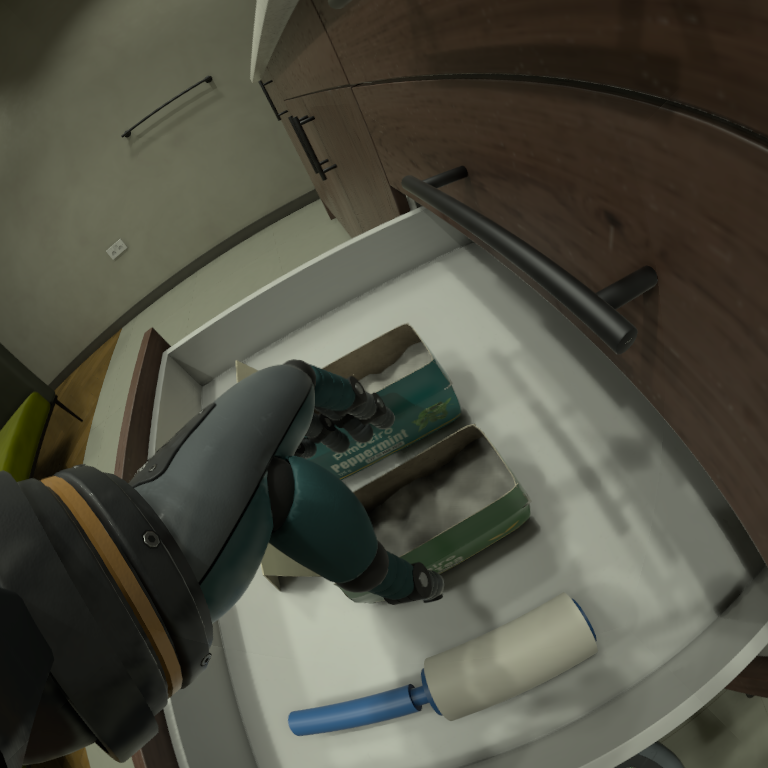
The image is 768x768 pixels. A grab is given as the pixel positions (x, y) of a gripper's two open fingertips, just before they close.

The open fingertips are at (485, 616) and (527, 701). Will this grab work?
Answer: Yes

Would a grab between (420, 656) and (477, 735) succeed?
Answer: No

